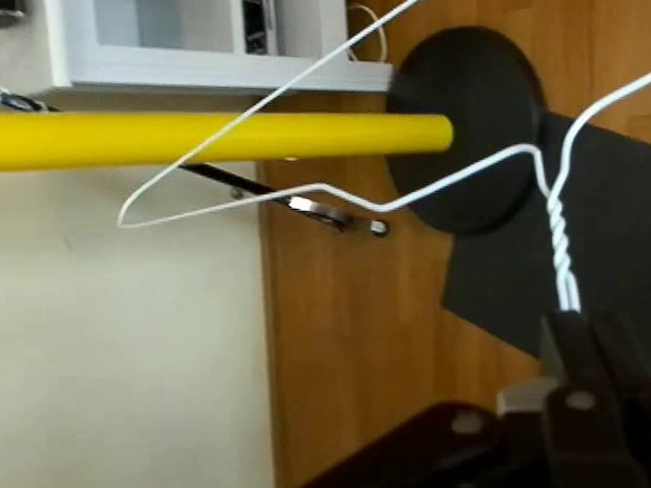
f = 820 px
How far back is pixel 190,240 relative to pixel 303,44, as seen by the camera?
approx. 1.2 ft
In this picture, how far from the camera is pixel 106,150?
approx. 3.3 ft
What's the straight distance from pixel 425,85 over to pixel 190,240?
approx. 2.2 ft
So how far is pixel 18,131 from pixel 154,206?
approx. 2.9 ft
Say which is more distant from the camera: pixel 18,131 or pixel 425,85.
pixel 425,85
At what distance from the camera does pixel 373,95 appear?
approx. 5.4 ft
